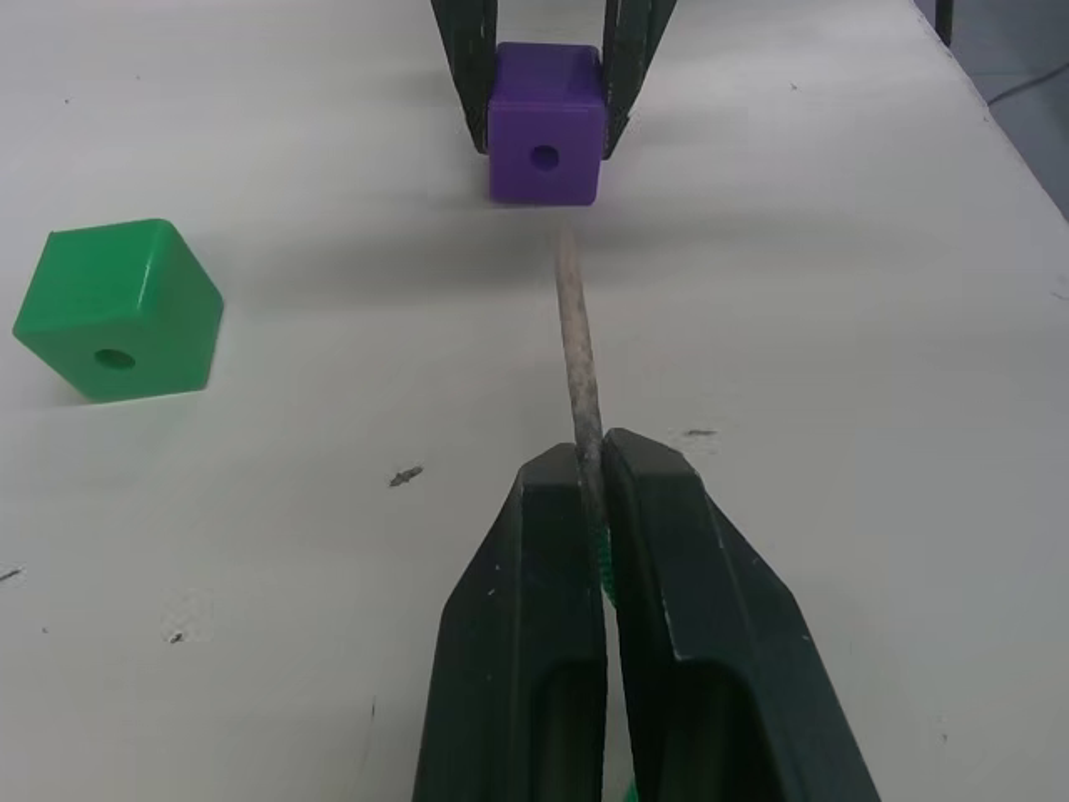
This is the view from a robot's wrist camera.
Which way, leftward or rightward in the camera's view, must the small purple cube block near column 547, row 101 be slid to knock into the green block near column 121, row 309?
Answer: leftward
In the camera's image, would moving the small purple cube block near column 547, row 101 straight to the left head it toward the green block near column 121, row 309?
Answer: yes
